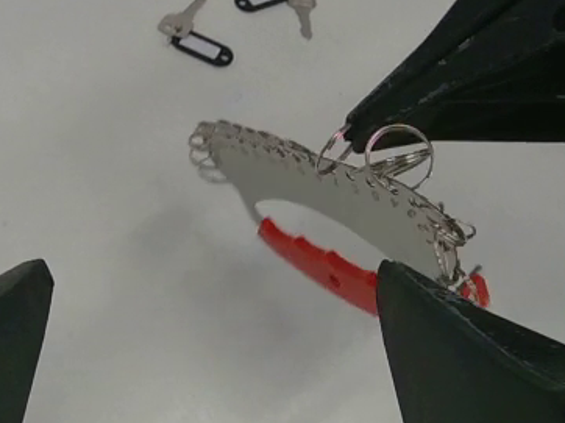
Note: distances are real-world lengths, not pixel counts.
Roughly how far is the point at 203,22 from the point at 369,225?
29.1 centimetres

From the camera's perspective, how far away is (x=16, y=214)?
35.2cm

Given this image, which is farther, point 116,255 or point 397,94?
point 116,255

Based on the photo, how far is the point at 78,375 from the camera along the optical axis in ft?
1.05

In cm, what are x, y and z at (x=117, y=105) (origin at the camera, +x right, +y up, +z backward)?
(-11.3, 7.2, -40.8)

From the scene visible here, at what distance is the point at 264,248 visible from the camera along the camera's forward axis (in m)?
0.39

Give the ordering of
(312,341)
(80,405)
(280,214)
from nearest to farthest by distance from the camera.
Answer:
(80,405)
(312,341)
(280,214)

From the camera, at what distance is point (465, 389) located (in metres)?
0.10

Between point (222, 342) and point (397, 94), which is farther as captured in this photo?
point (222, 342)

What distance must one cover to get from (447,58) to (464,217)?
257 millimetres

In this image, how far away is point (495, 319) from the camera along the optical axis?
4.33 inches

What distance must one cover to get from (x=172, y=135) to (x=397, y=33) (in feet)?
0.72

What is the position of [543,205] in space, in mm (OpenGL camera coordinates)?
(189, 5, -467)

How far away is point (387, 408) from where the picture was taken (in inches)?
14.29

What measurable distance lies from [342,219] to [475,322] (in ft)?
0.44

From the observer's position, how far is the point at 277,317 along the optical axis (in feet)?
1.21

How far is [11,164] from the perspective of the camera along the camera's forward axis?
366mm

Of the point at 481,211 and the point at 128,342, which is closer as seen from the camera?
the point at 128,342

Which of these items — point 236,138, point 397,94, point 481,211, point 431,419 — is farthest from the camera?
point 481,211

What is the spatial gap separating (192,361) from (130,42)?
0.23 meters

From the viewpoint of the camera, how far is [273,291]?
1.235 feet

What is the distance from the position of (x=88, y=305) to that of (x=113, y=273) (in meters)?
0.02

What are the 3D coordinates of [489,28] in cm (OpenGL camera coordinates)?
(6.2, 5.5, -19.1)
